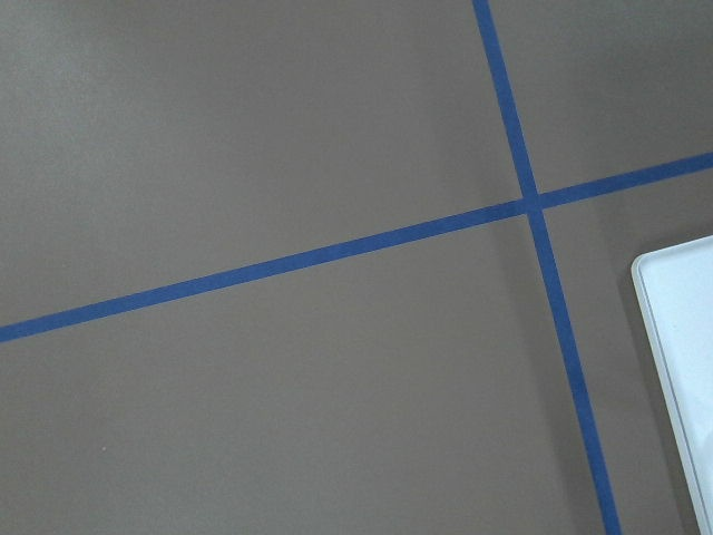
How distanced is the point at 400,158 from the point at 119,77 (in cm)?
19.4

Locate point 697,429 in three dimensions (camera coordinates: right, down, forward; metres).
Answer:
(0.213, 0.100, 0.323)

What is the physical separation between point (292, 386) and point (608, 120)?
0.266 m

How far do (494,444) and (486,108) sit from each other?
0.215 meters

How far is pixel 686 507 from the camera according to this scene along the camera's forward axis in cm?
32.5

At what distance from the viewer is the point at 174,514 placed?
335 mm

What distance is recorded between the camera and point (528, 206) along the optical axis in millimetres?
333

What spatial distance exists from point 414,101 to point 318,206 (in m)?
0.093

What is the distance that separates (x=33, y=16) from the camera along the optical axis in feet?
1.139

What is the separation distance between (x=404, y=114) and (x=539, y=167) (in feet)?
0.307

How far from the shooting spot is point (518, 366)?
1.085 feet

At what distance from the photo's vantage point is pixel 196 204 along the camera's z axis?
13.39 inches

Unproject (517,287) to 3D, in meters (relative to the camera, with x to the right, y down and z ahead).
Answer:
(0.103, 0.011, 0.332)

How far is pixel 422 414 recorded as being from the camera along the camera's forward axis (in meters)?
0.332

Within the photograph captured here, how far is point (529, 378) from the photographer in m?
0.330

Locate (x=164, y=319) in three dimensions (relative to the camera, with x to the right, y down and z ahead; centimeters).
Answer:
(-12.6, 3.2, 33.9)

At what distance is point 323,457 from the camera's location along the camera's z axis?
333 mm

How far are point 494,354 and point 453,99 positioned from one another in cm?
16.7
